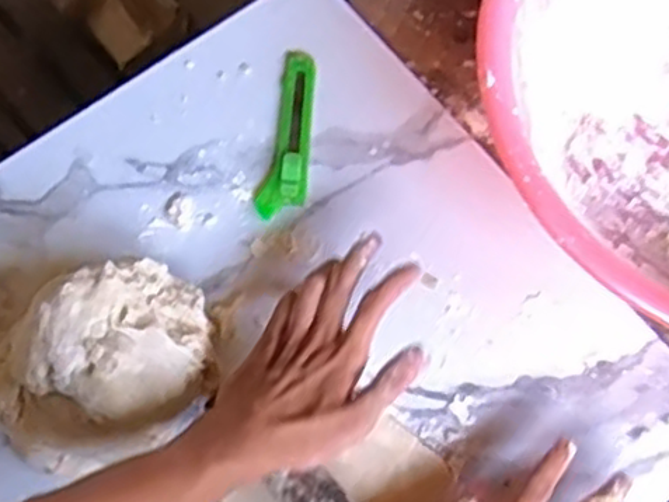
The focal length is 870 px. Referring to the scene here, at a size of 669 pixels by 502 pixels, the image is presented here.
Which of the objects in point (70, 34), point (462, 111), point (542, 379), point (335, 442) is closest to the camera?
point (335, 442)

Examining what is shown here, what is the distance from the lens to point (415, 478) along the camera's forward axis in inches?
23.29

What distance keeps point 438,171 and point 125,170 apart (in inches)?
9.51

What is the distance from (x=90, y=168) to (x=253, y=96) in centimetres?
14.0

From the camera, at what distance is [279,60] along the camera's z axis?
700mm

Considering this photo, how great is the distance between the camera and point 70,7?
111.2 cm

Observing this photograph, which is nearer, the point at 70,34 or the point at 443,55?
the point at 443,55

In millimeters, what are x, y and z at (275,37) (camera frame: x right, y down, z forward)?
(-48, -175, 706)

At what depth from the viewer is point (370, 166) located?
0.67 metres

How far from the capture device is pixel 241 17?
0.71m

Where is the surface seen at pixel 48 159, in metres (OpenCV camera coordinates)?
(-0.222, -0.071, 0.664)

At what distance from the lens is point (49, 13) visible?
3.740ft

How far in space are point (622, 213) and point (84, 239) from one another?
0.41m

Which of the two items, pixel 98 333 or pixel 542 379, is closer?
pixel 98 333

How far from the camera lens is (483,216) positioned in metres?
0.66

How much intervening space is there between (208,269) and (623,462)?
32.3 cm

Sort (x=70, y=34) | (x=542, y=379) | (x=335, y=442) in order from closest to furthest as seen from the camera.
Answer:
(x=335, y=442)
(x=542, y=379)
(x=70, y=34)

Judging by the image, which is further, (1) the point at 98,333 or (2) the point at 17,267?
(2) the point at 17,267

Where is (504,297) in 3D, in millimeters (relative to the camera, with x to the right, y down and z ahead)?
(125, 35, 642)

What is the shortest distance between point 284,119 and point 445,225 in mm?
150

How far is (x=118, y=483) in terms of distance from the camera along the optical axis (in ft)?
1.42

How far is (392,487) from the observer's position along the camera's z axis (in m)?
0.59

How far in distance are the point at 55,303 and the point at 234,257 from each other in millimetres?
148
